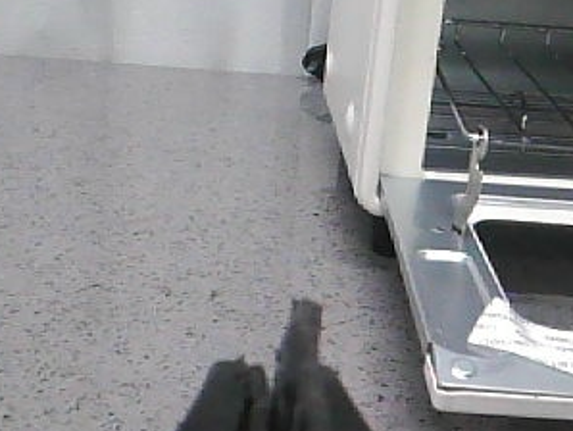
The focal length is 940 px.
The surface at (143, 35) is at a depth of 75.4cm.
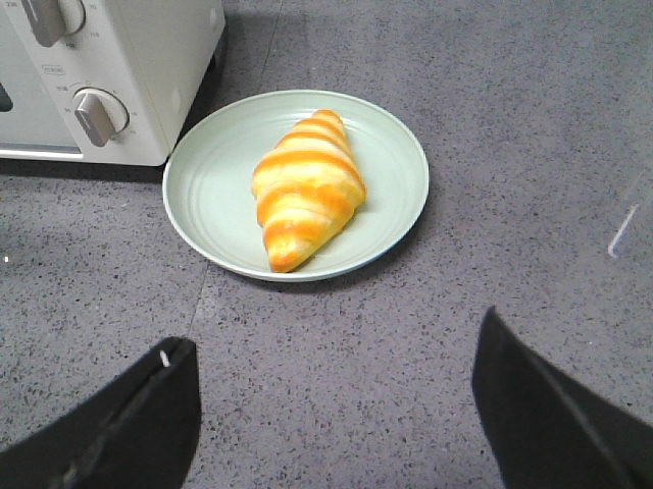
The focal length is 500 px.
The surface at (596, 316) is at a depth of 32.2cm.
